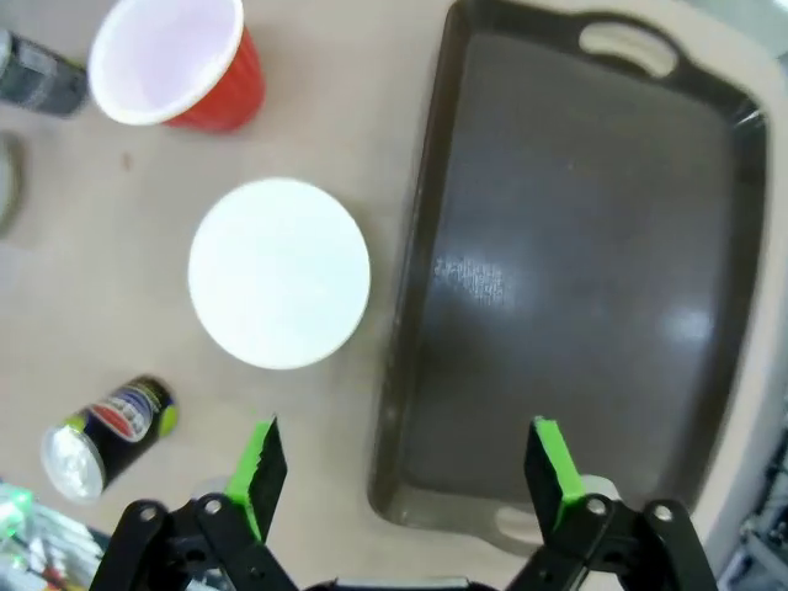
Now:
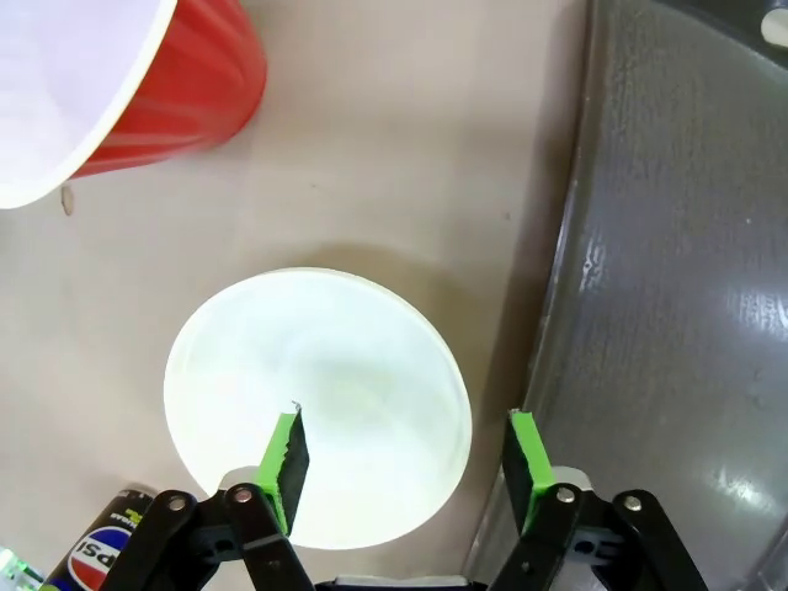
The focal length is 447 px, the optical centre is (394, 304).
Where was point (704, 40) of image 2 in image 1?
[533, 55]
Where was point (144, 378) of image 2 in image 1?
[165, 283]
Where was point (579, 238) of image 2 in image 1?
[443, 179]
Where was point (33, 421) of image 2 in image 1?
[65, 334]
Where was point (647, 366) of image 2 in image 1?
[501, 262]
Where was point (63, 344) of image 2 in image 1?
[105, 265]
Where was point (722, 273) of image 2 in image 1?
[552, 201]
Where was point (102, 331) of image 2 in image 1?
[139, 252]
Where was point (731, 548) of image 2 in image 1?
[628, 446]
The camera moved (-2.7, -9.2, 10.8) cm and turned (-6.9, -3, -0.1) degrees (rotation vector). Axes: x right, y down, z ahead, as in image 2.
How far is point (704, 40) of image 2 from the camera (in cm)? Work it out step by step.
In image 1: (533, 55)
Lens distortion: too large to triangulate
Depth ≈ 14.2 cm
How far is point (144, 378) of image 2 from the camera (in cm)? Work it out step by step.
In image 1: (165, 283)
Lens distortion: too large to triangulate
Depth ≈ 20.5 cm
